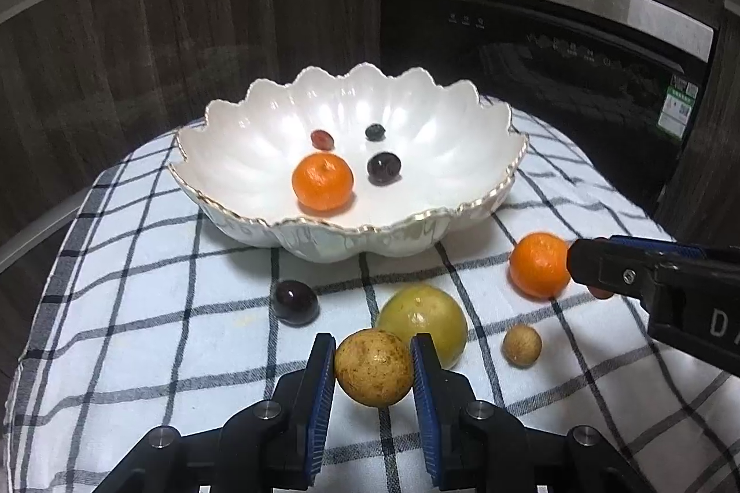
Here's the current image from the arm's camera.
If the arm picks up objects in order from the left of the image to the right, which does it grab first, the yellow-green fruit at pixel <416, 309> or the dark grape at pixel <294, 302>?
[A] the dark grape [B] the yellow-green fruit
A
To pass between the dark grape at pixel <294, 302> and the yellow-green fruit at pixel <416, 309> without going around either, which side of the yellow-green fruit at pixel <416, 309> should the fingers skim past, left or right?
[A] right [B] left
B
